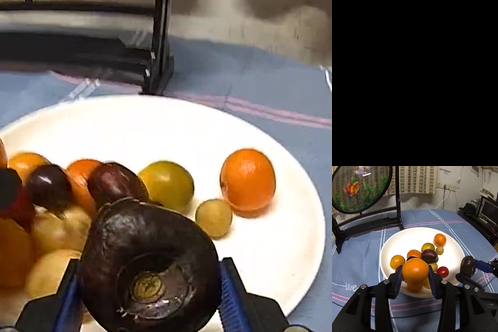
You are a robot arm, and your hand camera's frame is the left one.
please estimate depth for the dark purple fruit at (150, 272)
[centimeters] approx. 10.9 centimeters
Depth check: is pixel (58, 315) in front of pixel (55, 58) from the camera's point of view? yes
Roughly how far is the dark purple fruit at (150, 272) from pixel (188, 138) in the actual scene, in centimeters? approx. 22.0 centimeters
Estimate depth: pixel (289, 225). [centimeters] approx. 23.9 centimeters
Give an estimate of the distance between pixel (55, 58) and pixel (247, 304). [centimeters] approx. 41.1 centimeters
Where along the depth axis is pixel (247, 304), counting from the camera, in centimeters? approx. 9.2 centimeters
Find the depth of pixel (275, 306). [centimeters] approx. 9.1 centimeters
